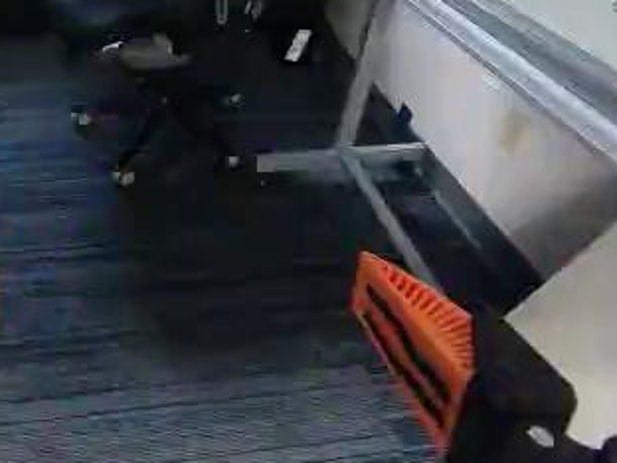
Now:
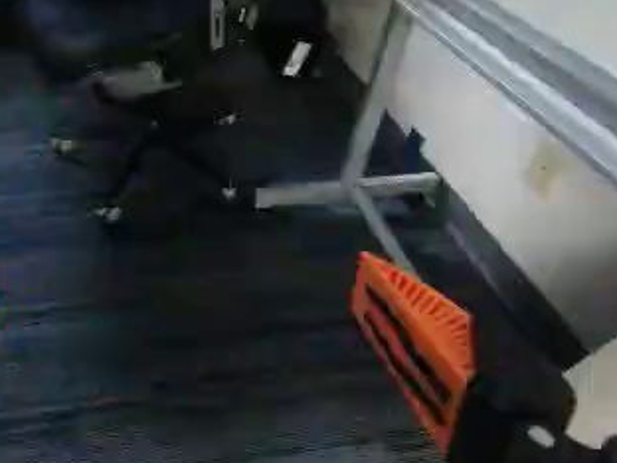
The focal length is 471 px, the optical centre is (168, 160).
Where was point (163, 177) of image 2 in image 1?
[172, 147]
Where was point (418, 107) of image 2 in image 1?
[407, 85]
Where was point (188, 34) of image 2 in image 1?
[196, 11]
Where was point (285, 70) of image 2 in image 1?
[287, 55]
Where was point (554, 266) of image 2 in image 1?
[522, 217]
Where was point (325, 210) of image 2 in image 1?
[320, 175]
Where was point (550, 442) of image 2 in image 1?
on the gripper
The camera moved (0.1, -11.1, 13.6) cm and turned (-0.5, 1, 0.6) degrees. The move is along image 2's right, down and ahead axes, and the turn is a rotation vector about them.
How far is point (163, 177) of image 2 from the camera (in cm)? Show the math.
In image 1: (172, 147)
Lens distortion: small
Corrected for the turn = (172, 147) rotated by (0.5, -1, -0.6) degrees = (164, 143)
Disparity in y = 143 - 177 = -34 px
Pixels from centre = 143 - 160 = -17 px
Depth = (focal length * move down - pixels from centre * move ahead) / disparity = (471 * (-11.1) - (-17) * 13.6) / (-34) = (-5228.1 - (-231.2)) / (-34) = -4996.9 / (-34) = 147.0 cm
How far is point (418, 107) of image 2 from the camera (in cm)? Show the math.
In image 1: (407, 85)
Lens distortion: small
Corrected for the turn = (407, 85) rotated by (0.5, -1, -0.6) degrees = (396, 79)
Disparity in y = 79 - 107 = -28 px
Pixels from centre = 79 - 160 = -81 px
Depth = (focal length * move down - pixels from centre * move ahead) / disparity = (471 * (-11.1) - (-81) * 13.6) / (-28) = (-5228.1 - (-1101.6)) / (-28) = -4126.5 / (-28) = 147.4 cm
